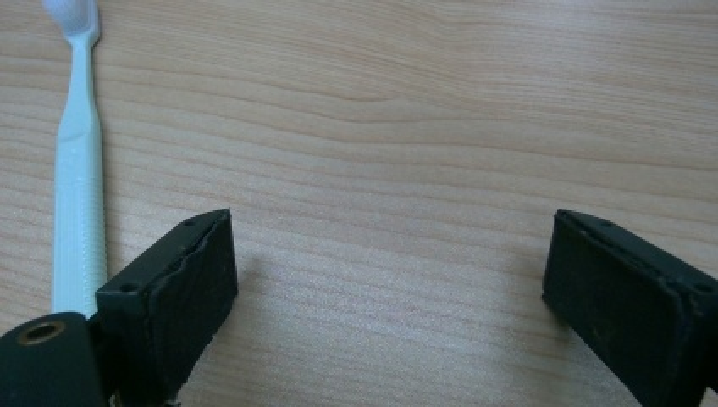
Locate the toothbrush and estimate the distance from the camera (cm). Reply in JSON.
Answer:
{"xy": [80, 180], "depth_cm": 11.2}

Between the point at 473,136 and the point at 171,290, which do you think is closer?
the point at 171,290

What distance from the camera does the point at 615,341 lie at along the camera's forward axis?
0.222ft

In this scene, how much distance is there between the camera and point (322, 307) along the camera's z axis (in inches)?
3.90

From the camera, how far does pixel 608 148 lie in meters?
0.123

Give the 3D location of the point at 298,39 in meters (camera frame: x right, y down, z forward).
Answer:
(-0.024, -0.066, 0.148)

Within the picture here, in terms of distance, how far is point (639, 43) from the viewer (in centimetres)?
14.6

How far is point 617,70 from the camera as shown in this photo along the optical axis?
139 millimetres

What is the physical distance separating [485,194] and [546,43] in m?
0.077

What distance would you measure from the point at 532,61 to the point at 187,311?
14.5 centimetres

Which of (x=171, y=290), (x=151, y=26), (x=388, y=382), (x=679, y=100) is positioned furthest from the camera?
(x=151, y=26)

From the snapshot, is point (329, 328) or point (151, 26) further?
point (151, 26)

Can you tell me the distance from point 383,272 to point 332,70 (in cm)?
8.1

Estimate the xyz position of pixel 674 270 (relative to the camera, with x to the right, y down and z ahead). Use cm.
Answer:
(5.3, 1.1, 6.1)

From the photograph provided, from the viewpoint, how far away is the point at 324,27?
15.2 centimetres

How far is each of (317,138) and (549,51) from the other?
0.099 m

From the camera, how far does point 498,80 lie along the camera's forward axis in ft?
0.451

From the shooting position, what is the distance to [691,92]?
0.134 metres
